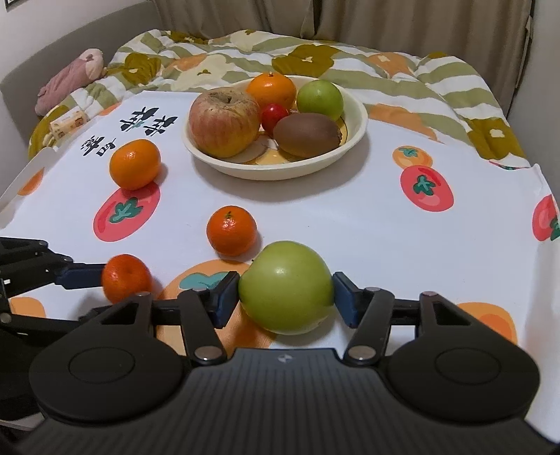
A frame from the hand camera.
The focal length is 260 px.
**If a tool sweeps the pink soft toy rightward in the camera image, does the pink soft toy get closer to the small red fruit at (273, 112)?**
yes

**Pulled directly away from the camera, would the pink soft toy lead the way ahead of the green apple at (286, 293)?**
yes

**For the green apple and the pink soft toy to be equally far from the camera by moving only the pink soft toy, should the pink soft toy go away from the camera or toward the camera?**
toward the camera

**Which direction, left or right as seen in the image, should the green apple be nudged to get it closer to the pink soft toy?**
left

